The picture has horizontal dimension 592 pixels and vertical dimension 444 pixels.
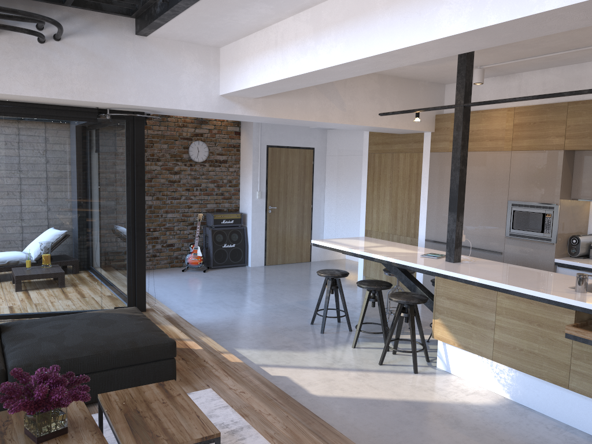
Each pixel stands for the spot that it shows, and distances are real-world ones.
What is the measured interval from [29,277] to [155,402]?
319cm

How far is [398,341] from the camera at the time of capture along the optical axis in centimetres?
481

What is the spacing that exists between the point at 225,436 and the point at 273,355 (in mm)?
1853

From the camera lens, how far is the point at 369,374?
438 centimetres

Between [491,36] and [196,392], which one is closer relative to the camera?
[491,36]

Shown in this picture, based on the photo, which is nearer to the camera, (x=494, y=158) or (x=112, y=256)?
(x=112, y=256)

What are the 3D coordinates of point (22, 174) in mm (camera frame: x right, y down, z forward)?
(-2624, -528, 4925)

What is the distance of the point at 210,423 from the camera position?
2.35m

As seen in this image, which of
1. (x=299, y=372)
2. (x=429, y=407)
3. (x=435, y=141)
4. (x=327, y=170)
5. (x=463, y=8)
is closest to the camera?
(x=463, y=8)

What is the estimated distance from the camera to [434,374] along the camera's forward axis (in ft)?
14.5

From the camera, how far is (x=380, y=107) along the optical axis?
6.11 m

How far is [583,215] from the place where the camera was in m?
5.56

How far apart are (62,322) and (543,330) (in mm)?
3441

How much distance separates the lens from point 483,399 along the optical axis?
396 centimetres

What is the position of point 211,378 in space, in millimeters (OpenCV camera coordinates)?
(-614, 1077, 3717)

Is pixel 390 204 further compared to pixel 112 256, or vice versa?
pixel 390 204

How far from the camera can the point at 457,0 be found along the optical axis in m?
2.58

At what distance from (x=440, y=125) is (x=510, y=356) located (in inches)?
140

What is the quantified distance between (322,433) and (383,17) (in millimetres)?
2547

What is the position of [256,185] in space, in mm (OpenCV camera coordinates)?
(-685, -762, 8871)

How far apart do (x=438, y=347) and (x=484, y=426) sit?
1.07 metres

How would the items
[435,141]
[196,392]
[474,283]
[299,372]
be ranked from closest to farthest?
1. [196,392]
2. [474,283]
3. [299,372]
4. [435,141]

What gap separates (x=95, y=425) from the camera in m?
2.30
